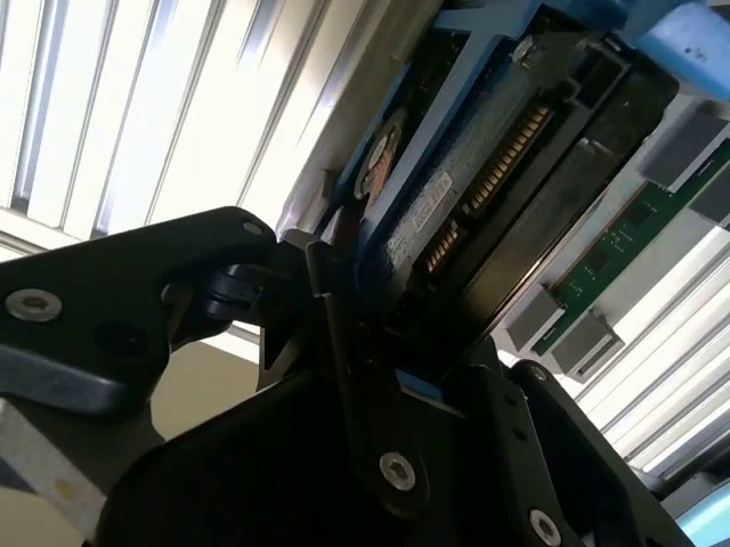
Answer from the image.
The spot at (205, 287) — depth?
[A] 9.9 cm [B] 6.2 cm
A
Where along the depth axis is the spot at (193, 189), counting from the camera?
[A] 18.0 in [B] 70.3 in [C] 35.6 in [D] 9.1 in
D
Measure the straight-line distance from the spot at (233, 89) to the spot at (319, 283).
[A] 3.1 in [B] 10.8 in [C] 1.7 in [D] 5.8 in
D
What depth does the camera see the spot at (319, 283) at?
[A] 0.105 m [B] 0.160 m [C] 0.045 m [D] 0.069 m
A
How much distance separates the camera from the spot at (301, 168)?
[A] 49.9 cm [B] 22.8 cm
B
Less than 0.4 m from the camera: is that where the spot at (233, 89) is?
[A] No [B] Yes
B
